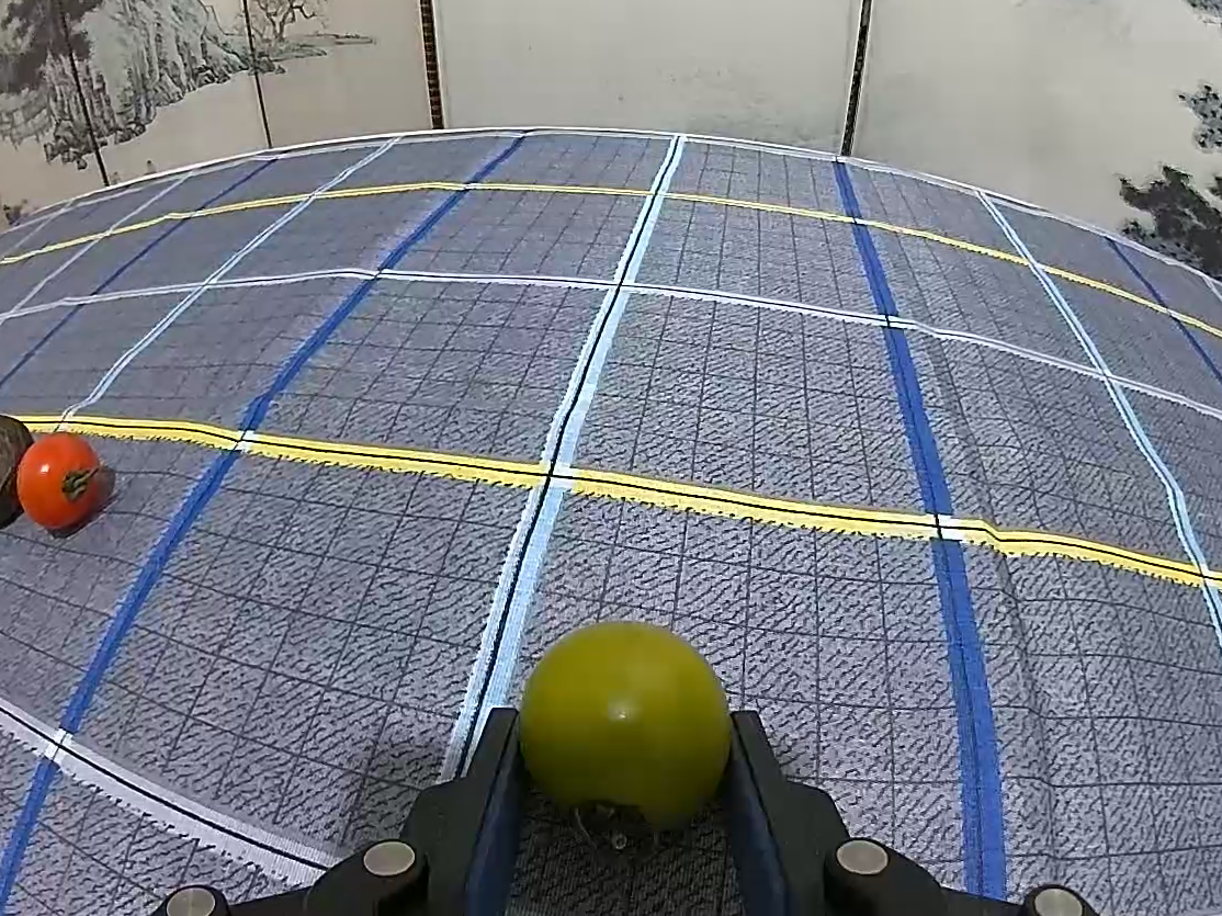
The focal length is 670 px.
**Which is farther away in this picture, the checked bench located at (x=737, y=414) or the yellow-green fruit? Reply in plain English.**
That would be the checked bench.

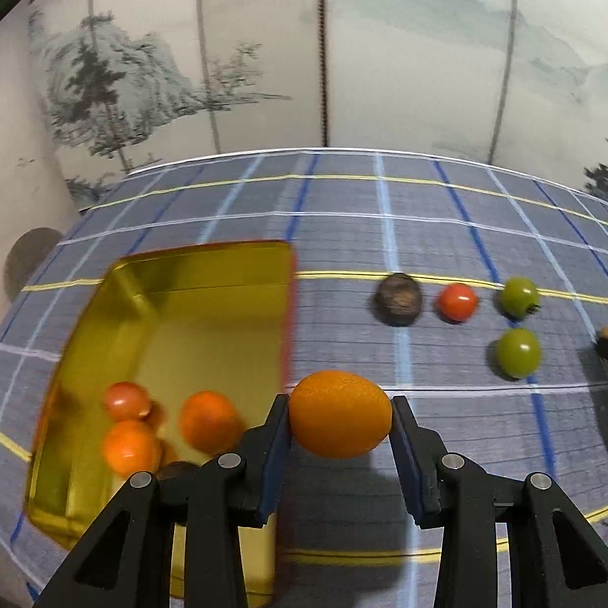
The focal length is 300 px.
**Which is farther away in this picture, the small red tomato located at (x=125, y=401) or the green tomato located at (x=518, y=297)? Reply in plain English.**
That would be the green tomato.

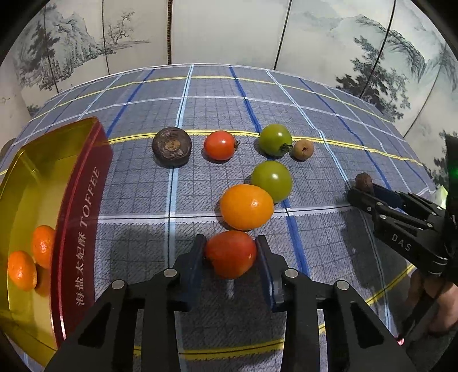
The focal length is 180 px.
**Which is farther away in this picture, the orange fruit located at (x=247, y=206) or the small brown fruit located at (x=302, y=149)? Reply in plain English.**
That would be the small brown fruit.

